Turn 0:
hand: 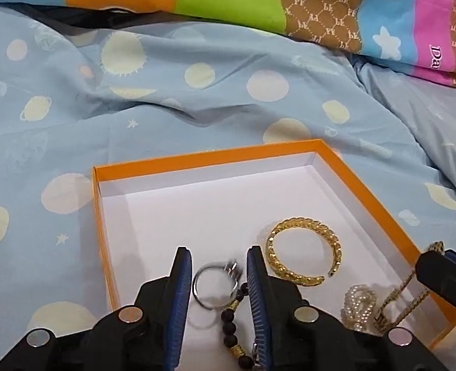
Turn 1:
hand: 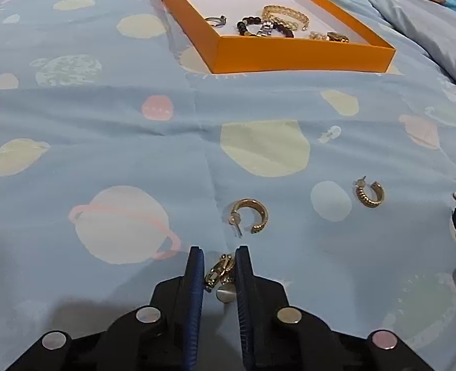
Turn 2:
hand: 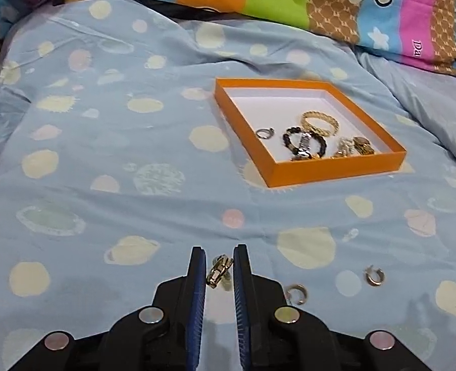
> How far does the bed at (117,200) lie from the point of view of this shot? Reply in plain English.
In camera coordinates, the bed at (117,200) has a depth of 27.6cm.
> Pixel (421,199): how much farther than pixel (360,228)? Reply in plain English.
Behind pixel (360,228), at a greater camera distance, sits pixel (421,199), by 4.6cm.
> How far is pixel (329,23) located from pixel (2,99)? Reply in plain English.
The distance separating pixel (329,23) and pixel (2,99) is roughly 69.3cm.
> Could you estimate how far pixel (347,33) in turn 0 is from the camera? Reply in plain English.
Measured from the camera, pixel (347,33) in turn 0 is 41.6cm away.
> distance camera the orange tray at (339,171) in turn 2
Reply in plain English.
The orange tray at (339,171) in turn 2 appears at a camera distance of 33.3cm.
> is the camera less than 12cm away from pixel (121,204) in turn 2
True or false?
False
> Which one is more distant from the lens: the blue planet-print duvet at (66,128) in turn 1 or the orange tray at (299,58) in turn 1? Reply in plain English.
Between the orange tray at (299,58) in turn 1 and the blue planet-print duvet at (66,128) in turn 1, the one that lies farther from the camera is the orange tray.
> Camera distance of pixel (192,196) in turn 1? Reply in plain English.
Pixel (192,196) in turn 1 lies at roughly 15.0cm from the camera.
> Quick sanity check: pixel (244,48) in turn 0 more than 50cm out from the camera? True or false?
False
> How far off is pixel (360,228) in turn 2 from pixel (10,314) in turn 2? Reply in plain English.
Pixel (360,228) in turn 2 lies at a distance from pixel (10,314) in turn 2 of about 31.4cm.
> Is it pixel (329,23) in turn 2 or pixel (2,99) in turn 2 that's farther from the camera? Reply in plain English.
Out of pixel (329,23) in turn 2 and pixel (2,99) in turn 2, the one further from the camera is pixel (329,23) in turn 2.
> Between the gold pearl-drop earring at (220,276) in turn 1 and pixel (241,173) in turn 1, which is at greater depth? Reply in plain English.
Comparing the gold pearl-drop earring at (220,276) in turn 1 with pixel (241,173) in turn 1, the object at greater depth is pixel (241,173) in turn 1.
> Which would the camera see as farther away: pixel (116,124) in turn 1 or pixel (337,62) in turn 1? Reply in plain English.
Out of pixel (116,124) in turn 1 and pixel (337,62) in turn 1, the one further from the camera is pixel (337,62) in turn 1.
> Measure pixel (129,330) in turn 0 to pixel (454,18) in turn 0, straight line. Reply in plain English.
The 3D distance between pixel (129,330) in turn 0 and pixel (454,18) in turn 0 comes to 73.7cm.
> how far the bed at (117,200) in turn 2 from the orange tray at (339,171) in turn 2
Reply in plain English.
The direct distance between the bed at (117,200) in turn 2 and the orange tray at (339,171) in turn 2 works out to 23.6cm.
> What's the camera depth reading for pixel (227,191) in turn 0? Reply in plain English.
From where the picture was taken, pixel (227,191) in turn 0 is about 25.6cm away.
